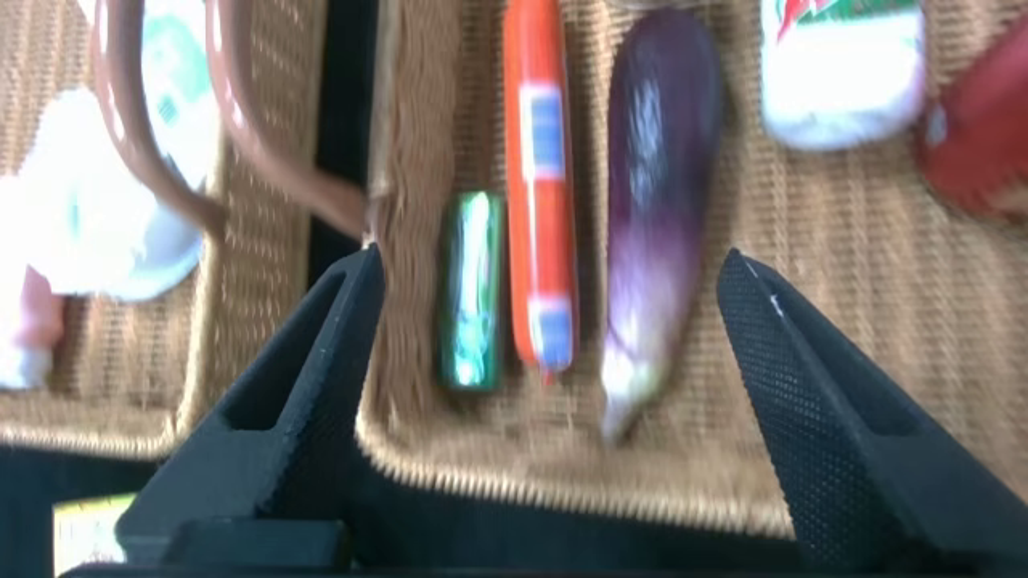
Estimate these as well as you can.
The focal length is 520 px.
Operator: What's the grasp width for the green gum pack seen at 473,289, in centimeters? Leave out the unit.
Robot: 2.7
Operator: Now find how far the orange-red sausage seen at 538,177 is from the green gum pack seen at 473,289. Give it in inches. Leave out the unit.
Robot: 2.2
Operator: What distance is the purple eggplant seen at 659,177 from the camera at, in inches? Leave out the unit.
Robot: 7.7
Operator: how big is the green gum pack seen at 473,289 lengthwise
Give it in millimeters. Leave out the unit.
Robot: 87
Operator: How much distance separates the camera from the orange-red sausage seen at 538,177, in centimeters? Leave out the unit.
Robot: 21.7
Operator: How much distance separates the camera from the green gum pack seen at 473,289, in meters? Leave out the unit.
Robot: 0.226
